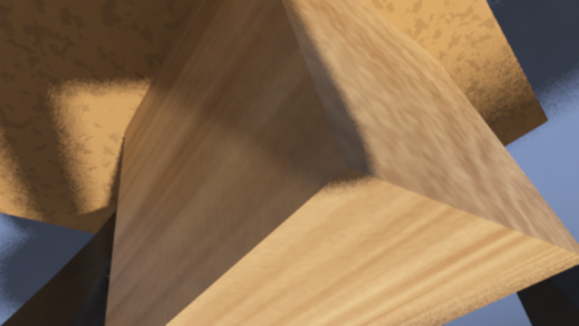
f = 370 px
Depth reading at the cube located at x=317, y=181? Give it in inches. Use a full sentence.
The depth of the cube located at x=317, y=181 is 1.0 inches.

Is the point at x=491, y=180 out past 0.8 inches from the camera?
Yes

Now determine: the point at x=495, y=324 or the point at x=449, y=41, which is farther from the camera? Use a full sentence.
For the point at x=495, y=324 versus the point at x=449, y=41, the deeper object is the point at x=495, y=324.

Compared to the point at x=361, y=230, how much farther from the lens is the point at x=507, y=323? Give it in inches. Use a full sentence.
The offset in depth of the point at x=507, y=323 relative to the point at x=361, y=230 is 23.9 inches.

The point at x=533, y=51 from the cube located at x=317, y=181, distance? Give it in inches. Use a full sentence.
The actual distance between the point at x=533, y=51 and the cube located at x=317, y=181 is close to 6.9 inches.

